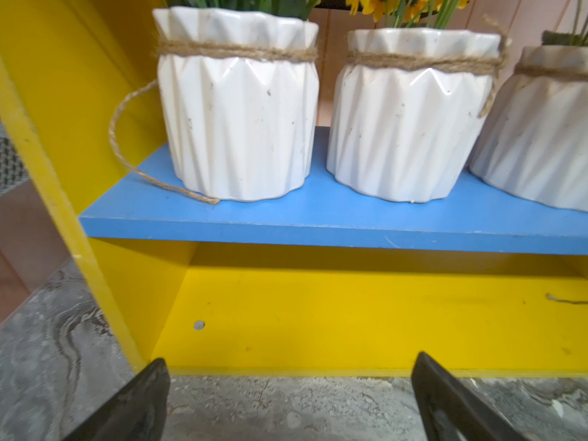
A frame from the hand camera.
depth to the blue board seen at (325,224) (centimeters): 12.5
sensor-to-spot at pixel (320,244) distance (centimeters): 12.8
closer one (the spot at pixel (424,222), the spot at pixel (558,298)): spot at pixel (424,222)
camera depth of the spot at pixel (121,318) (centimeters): 15.7
